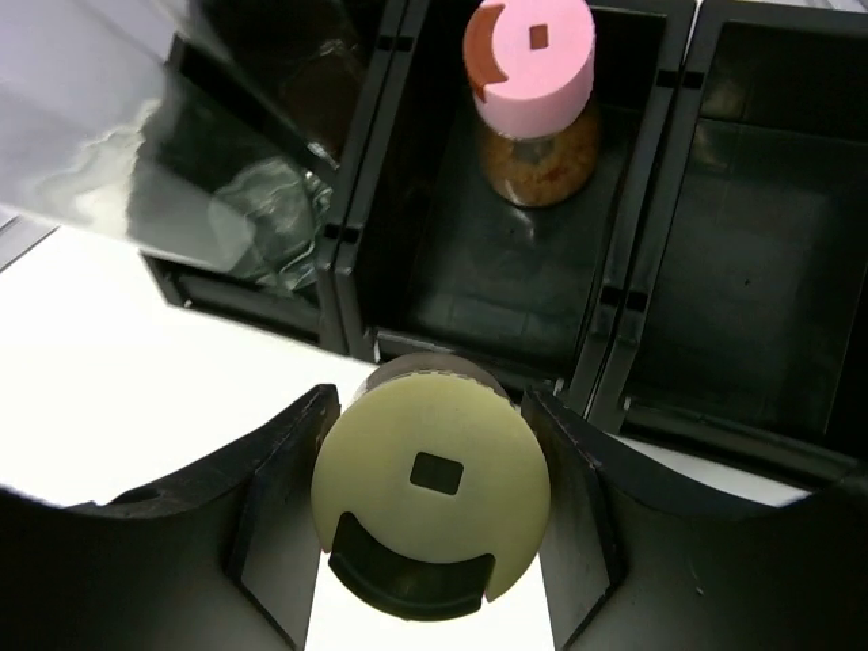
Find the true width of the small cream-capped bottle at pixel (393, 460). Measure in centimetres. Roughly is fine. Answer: The physical width of the small cream-capped bottle at pixel (393, 460) comes out to 5 cm.
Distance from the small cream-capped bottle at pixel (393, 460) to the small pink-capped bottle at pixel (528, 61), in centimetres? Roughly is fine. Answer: The small cream-capped bottle at pixel (393, 460) lies at a distance from the small pink-capped bottle at pixel (528, 61) of about 15 cm.
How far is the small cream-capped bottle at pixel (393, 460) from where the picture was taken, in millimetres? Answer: The z-distance from the camera to the small cream-capped bottle at pixel (393, 460) is 102 mm.
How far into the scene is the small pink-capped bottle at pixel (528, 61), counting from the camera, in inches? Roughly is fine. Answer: The distance from the camera to the small pink-capped bottle at pixel (528, 61) is 7 in.
